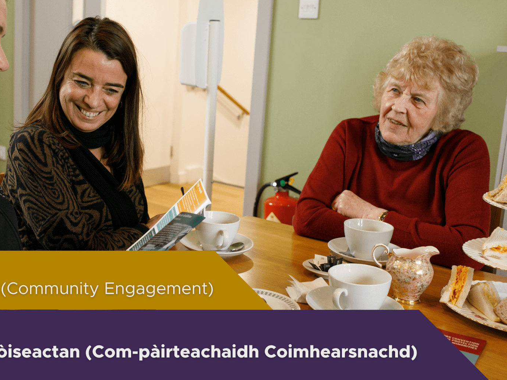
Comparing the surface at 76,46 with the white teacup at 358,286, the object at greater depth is the surface at 76,46.
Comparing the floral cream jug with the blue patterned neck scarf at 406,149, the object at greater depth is the blue patterned neck scarf.
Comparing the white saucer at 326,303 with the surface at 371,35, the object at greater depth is the surface at 371,35.
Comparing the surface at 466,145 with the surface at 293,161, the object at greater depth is the surface at 293,161.
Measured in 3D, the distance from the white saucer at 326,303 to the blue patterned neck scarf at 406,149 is 0.75 metres.
